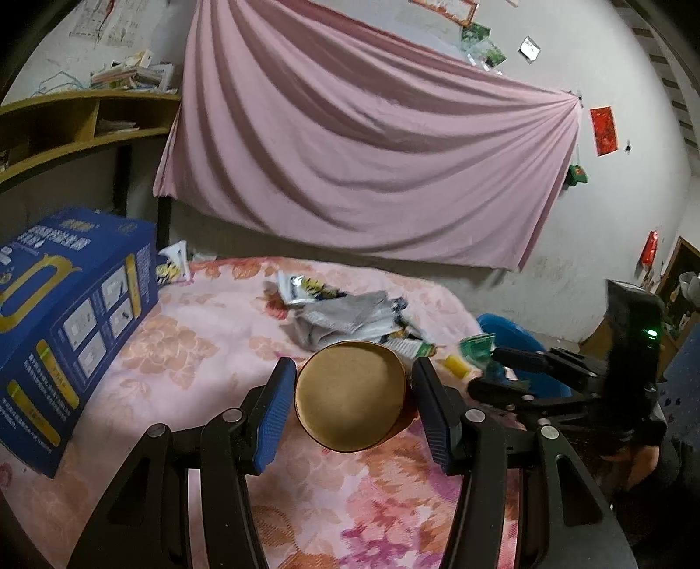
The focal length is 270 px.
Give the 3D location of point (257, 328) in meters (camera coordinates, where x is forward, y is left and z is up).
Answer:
(0.217, 0.079, -0.028)

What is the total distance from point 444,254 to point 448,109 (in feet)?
2.177

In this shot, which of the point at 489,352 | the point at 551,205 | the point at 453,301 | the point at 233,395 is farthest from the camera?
the point at 551,205

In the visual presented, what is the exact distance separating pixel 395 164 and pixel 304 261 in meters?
0.823

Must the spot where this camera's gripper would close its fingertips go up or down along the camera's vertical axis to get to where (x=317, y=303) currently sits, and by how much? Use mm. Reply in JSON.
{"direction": "up", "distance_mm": 27}

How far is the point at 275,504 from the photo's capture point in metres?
0.107

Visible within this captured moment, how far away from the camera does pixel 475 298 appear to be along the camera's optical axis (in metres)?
1.471

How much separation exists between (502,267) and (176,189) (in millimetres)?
1584

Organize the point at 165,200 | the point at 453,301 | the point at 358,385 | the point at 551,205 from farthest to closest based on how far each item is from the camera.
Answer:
the point at 551,205, the point at 165,200, the point at 453,301, the point at 358,385

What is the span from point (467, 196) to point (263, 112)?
0.911 metres

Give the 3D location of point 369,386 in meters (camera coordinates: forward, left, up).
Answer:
(0.107, -0.008, -0.038)

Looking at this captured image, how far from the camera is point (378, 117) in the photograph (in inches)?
33.81

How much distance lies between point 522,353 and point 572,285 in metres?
1.999

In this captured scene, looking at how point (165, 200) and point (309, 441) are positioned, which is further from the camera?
point (165, 200)

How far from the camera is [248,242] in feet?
3.741

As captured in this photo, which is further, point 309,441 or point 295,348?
point 295,348

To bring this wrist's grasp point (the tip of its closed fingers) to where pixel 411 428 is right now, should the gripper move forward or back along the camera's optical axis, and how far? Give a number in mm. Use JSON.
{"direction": "forward", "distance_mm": 47}

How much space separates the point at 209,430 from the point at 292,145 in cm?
101.3

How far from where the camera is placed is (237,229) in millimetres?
1100

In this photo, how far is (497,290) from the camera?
145.8 centimetres

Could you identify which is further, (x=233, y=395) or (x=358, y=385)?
(x=233, y=395)

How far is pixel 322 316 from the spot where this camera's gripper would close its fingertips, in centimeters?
10.2

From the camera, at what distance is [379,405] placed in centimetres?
10.2

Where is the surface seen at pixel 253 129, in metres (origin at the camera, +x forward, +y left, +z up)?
(0.781, 0.351, 0.592)

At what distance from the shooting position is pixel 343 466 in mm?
138

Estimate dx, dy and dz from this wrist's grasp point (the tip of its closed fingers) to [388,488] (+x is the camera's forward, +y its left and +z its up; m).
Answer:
(0.000, -0.022, -0.082)

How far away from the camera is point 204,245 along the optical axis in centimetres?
111.4
